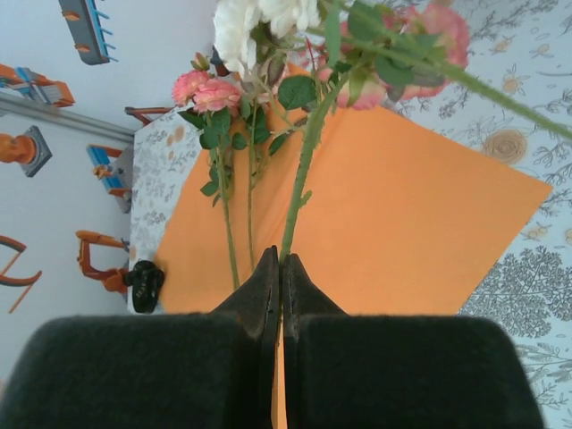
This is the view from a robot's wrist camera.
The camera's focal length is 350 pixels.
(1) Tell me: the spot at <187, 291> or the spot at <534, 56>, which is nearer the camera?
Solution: spot at <534, 56>
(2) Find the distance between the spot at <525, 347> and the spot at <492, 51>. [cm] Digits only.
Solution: 30.8
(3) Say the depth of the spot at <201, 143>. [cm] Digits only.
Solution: 58.5
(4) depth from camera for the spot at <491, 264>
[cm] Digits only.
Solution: 35.7
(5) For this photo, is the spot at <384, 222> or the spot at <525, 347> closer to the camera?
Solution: spot at <525, 347>
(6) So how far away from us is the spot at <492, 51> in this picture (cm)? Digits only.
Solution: 37.9
